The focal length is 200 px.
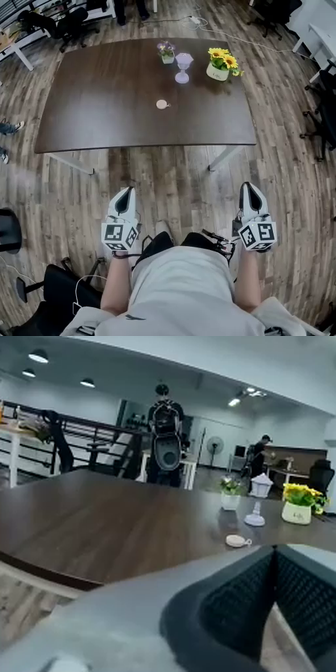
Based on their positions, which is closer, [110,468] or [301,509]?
[301,509]

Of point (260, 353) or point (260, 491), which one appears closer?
point (260, 491)

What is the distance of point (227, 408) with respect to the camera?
444.6 cm

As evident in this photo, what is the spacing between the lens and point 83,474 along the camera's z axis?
105.9 cm

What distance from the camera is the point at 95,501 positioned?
2.456ft

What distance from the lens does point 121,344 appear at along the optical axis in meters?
2.53

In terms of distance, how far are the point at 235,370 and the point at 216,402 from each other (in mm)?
2057

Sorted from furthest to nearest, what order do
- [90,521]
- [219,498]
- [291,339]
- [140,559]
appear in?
[291,339], [219,498], [90,521], [140,559]

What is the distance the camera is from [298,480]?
3.85 m

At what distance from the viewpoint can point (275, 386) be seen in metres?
2.43

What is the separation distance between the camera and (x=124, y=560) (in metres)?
0.45

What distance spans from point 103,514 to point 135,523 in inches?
4.06

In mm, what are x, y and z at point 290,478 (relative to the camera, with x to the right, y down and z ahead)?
(2824, -481, 4105)

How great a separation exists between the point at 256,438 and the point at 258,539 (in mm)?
4806

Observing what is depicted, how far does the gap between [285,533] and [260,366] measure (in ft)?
9.80

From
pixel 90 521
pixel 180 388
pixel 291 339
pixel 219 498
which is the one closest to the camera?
pixel 90 521

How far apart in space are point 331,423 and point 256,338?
2.19 m

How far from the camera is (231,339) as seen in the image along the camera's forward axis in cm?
230.0

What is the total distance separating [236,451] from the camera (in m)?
4.74

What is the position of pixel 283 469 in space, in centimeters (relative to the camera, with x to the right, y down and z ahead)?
(278.1, -74.9, 430.1)

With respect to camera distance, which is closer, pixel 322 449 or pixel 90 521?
pixel 90 521

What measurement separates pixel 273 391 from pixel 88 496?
3023 mm

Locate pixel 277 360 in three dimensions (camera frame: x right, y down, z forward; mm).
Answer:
(1567, -2296, 2287)
